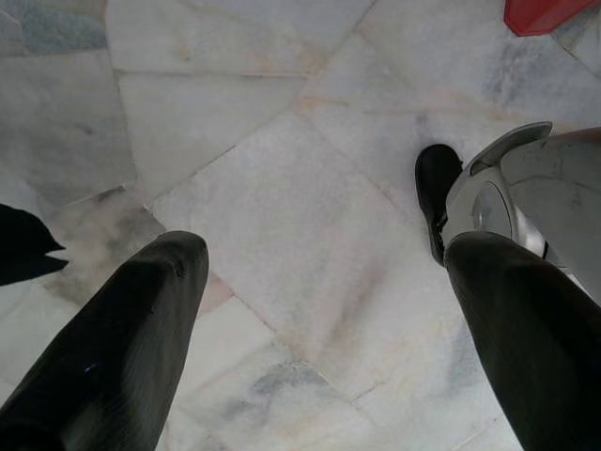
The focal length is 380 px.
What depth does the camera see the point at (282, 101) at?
I'd say 0.602 m.
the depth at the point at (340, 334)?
Around 0.661 m.
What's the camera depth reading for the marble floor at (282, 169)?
The camera is 0.624 m from the marble floor at (282, 169).
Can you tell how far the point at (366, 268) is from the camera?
Looks like 0.632 m.
